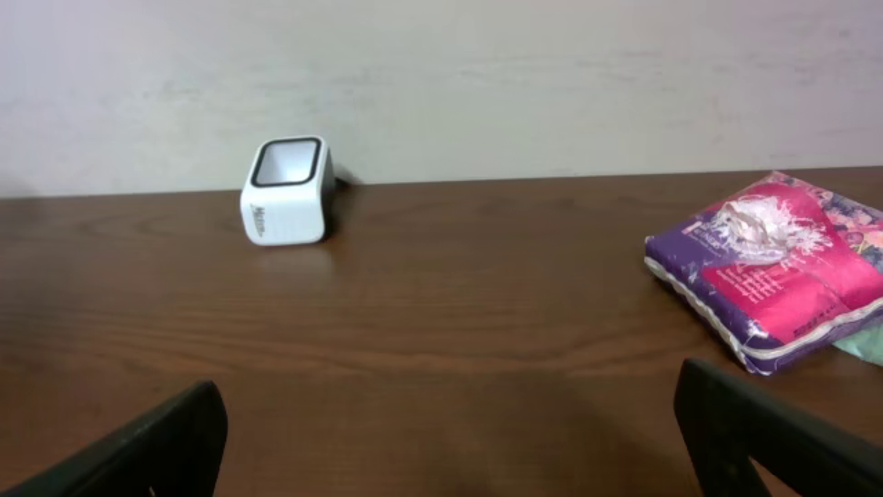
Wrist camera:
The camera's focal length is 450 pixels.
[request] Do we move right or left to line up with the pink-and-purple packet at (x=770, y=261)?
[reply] right
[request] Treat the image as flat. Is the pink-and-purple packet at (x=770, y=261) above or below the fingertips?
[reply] above
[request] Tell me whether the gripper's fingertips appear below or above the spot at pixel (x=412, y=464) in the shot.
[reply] above
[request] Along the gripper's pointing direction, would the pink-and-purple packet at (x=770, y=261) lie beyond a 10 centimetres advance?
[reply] yep
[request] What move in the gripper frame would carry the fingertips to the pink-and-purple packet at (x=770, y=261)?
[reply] 21.9 centimetres to the right, 6.0 centimetres down, 19.3 centimetres forward
